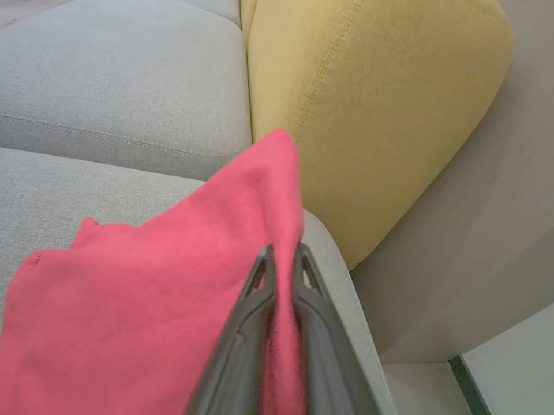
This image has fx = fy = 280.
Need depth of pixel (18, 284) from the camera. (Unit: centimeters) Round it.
I'd say 17 centimeters.
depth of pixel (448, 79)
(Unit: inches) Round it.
15 inches from the camera.
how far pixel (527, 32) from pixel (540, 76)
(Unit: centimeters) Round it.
They're about 8 centimeters apart.
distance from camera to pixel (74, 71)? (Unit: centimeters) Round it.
Close to 51 centimeters.
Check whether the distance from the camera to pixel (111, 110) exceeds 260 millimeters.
yes
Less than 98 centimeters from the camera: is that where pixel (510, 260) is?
yes
